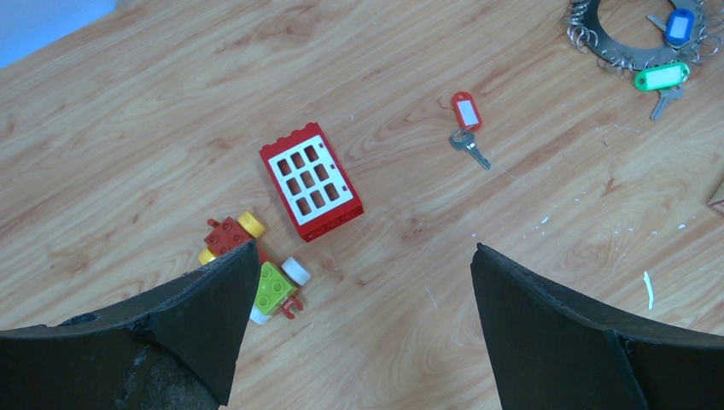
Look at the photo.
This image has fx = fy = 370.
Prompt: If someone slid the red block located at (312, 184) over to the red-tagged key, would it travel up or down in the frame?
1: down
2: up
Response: 2

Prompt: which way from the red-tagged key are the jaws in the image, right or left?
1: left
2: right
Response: 1

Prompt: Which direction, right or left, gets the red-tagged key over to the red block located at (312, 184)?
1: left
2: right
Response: 1

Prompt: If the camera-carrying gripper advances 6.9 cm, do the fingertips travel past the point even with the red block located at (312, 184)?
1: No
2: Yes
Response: 1

